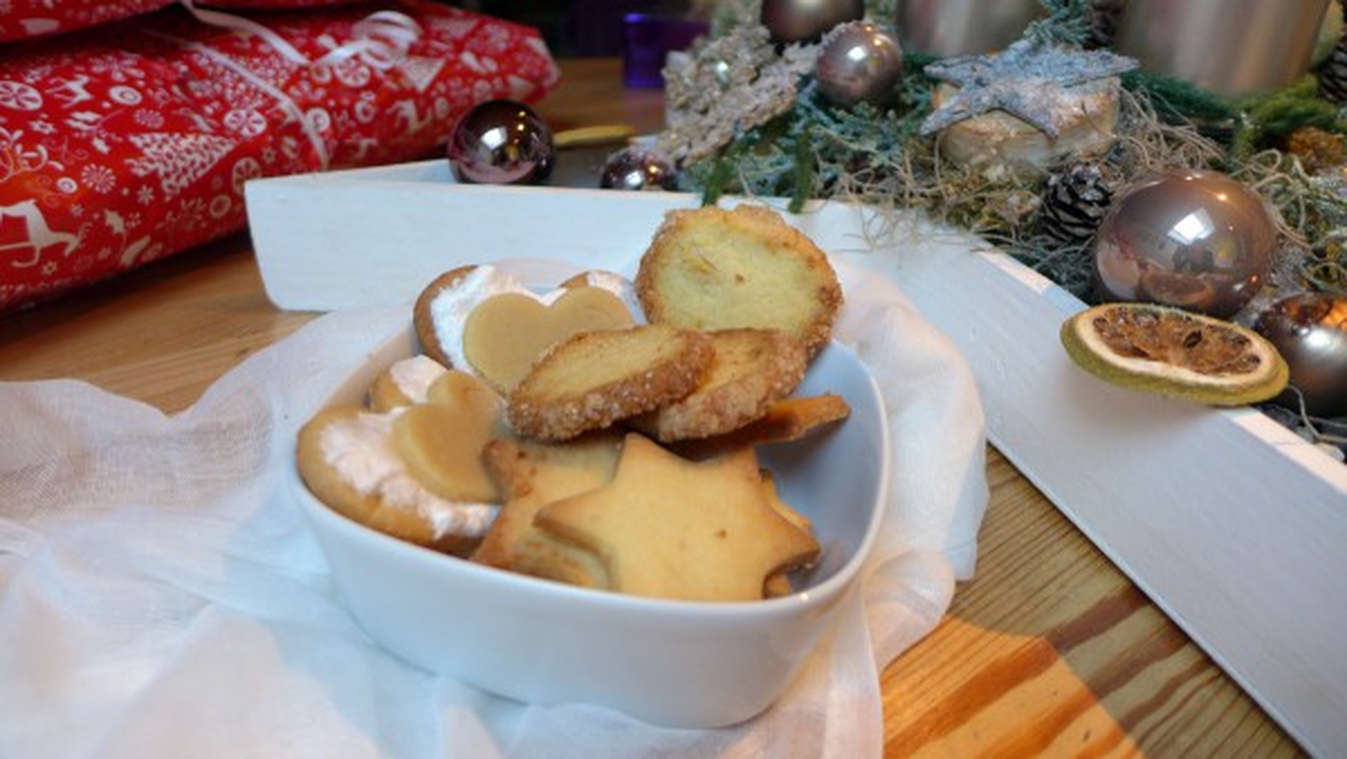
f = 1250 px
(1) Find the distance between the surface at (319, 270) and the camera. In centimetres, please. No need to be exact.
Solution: 49 centimetres
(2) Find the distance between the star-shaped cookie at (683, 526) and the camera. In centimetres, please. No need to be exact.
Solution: 29 centimetres
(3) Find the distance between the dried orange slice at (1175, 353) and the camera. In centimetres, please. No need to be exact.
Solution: 34 centimetres
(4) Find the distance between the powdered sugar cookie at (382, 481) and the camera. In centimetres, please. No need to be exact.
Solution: 29 centimetres
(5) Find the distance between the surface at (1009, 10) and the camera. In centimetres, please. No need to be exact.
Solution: 52 centimetres
